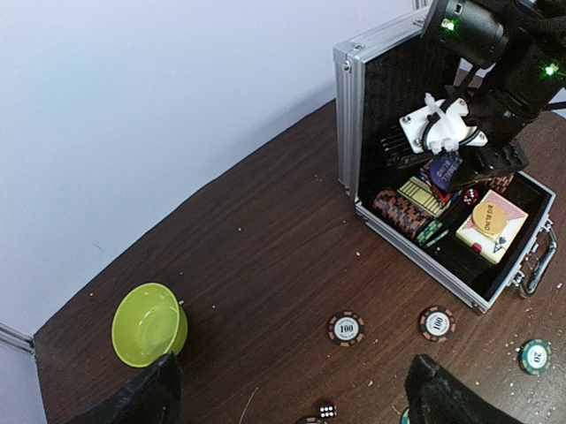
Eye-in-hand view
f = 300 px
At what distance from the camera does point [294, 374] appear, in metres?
0.30 m
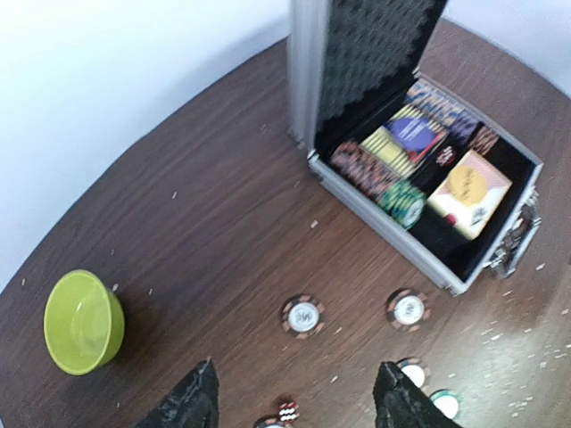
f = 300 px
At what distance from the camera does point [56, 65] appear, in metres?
0.25 m
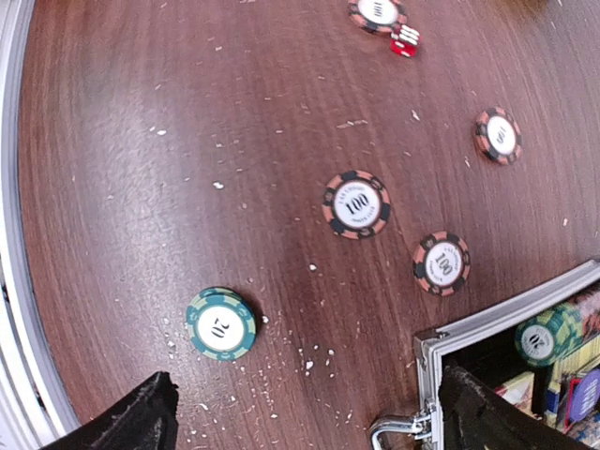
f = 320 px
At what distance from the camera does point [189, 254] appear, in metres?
0.18 m
